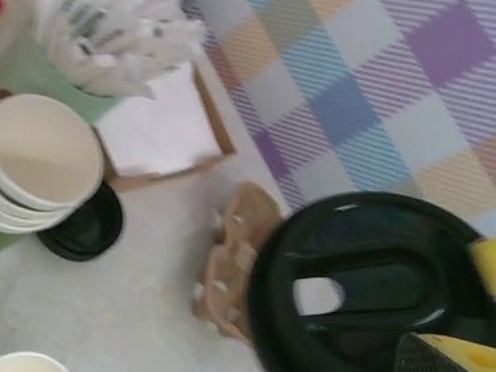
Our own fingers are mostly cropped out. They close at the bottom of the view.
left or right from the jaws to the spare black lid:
Left
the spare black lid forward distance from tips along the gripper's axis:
365 mm
